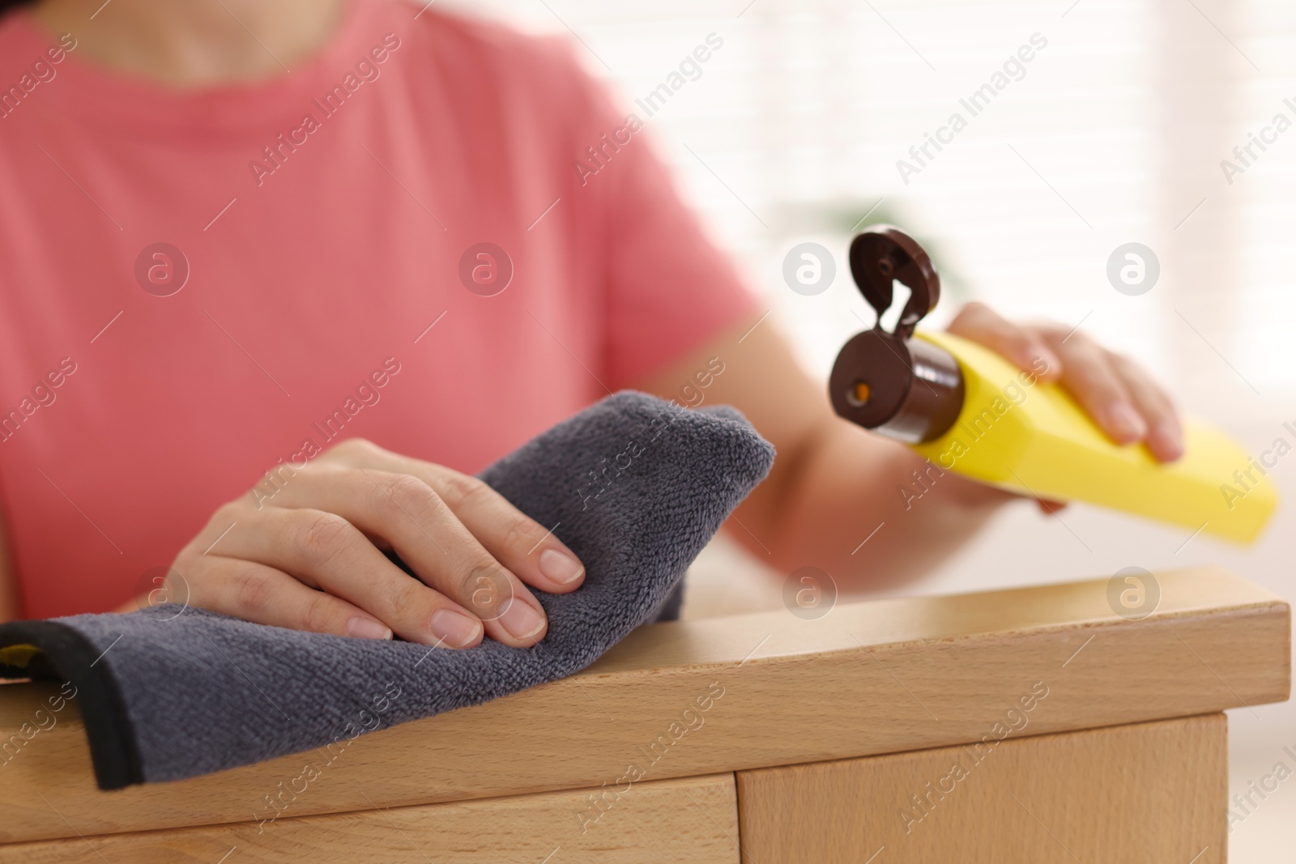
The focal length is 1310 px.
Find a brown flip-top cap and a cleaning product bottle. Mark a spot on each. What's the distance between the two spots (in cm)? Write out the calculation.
Brown flip-top cap: pixel (893, 358), depth ~ 44.2 cm
Cleaning product bottle: pixel (1023, 416), depth ~ 45.4 cm
Difference in the image plane ~ 5.1 cm
Depth difference = 45.4 - 44.2 = 1.2 cm
Total distance = sqrt(difference in the image plane**2 + depth difference**2) = sqrt(5.1**2 + 1.2**2) = 5.2 cm
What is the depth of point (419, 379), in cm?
66.1
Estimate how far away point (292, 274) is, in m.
0.651
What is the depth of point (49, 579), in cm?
61.9
